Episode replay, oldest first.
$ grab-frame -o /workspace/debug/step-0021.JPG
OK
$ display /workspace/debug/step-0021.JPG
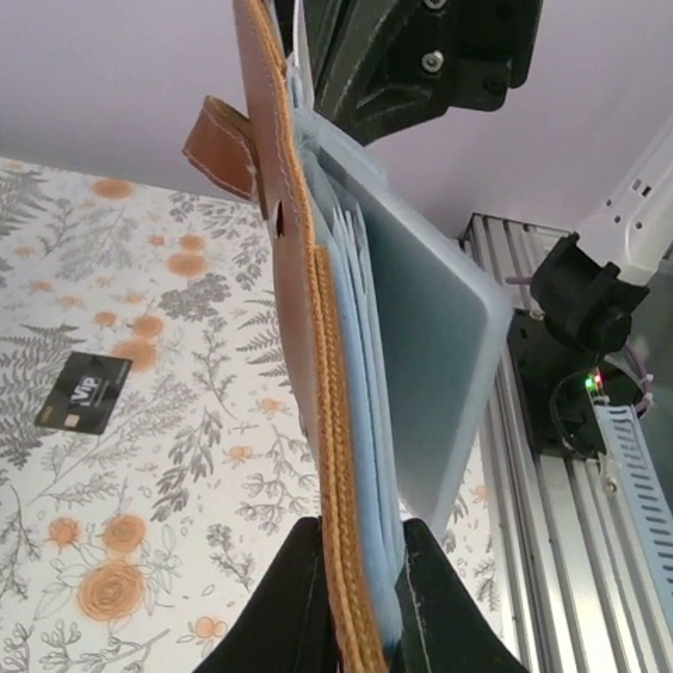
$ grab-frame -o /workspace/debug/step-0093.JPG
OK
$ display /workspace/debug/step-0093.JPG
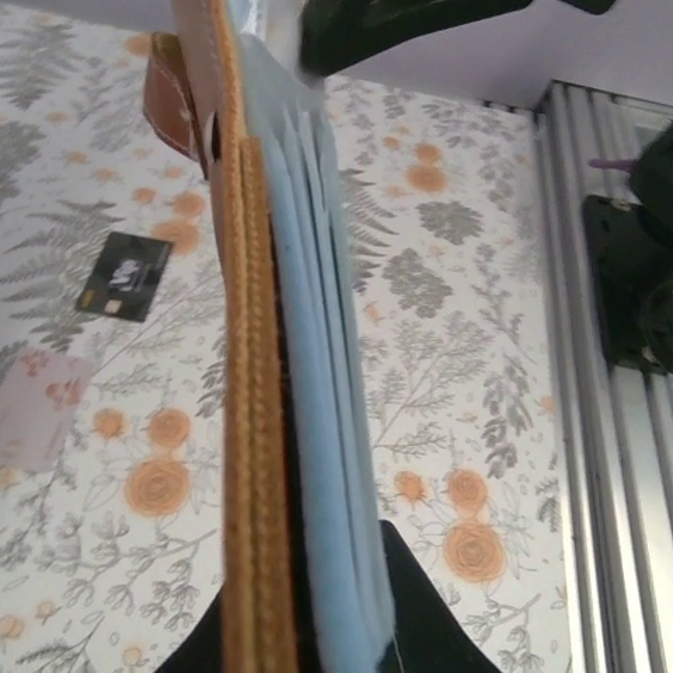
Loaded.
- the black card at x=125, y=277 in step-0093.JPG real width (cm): 5
